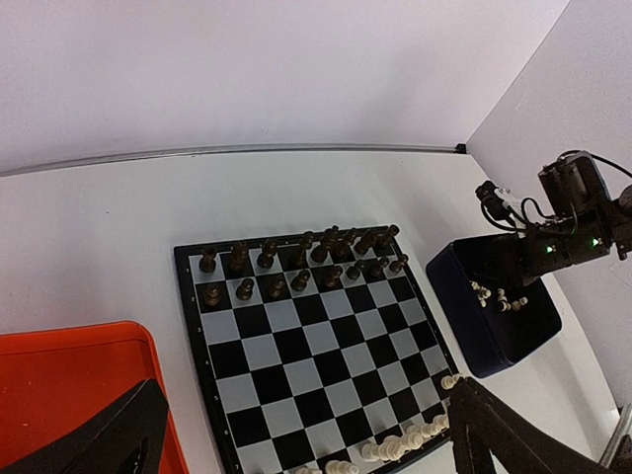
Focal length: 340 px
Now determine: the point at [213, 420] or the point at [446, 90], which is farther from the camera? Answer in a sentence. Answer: Of the point at [213, 420] and the point at [446, 90], the more distant from the viewpoint is the point at [446, 90].
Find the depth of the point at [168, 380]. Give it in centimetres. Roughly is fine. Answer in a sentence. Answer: Measured from the camera, the point at [168, 380] is 27 cm away.
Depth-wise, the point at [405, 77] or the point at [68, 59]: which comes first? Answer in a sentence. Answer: The point at [405, 77] and the point at [68, 59] differ in depth, and the closer of them is the point at [68, 59].
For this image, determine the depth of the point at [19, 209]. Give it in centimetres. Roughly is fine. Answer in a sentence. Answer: The camera is separated from the point at [19, 209] by 30 cm.
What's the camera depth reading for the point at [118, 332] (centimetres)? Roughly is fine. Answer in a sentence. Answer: The z-distance from the camera to the point at [118, 332] is 24 cm.
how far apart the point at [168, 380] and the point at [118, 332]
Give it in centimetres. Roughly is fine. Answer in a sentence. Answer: The real-world distance between the point at [168, 380] and the point at [118, 332] is approximately 6 cm.
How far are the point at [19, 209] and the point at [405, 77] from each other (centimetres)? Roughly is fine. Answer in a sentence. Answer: From the point at [19, 209] to the point at [405, 77] it is 60 cm.
